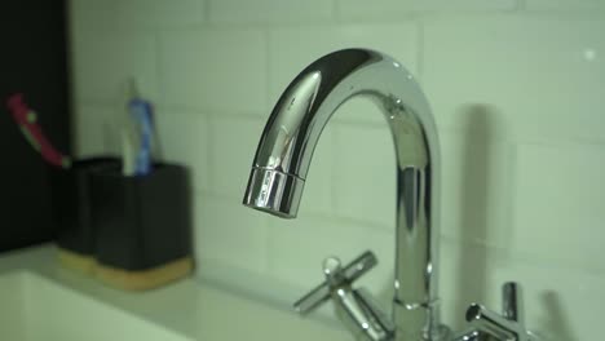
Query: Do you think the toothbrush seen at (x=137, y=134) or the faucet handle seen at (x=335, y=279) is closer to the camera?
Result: The faucet handle.
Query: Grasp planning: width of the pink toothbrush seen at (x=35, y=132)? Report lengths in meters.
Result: 0.016 meters.
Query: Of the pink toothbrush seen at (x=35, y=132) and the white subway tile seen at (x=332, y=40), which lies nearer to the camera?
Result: The white subway tile.
